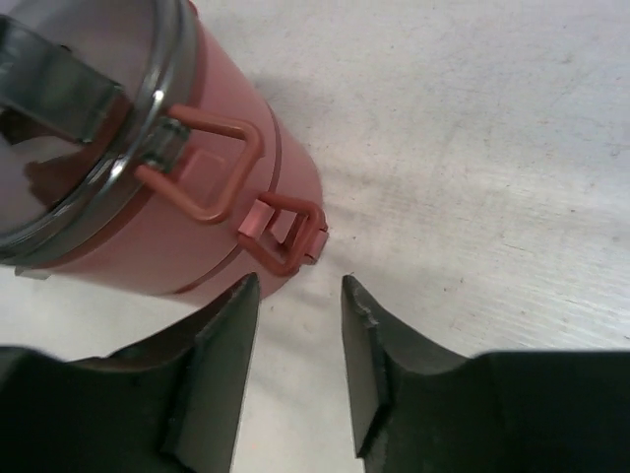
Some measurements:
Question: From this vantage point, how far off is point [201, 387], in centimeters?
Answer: Roughly 7.5 cm.

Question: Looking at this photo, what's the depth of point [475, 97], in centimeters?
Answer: Close to 24.8 cm.

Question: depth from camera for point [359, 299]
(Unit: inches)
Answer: I'd estimate 4.6 in.

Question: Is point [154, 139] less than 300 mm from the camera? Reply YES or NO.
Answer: YES

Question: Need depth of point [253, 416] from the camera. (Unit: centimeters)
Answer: 24.1 cm or so.

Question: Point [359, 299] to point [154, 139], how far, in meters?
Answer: Looks like 0.086 m.

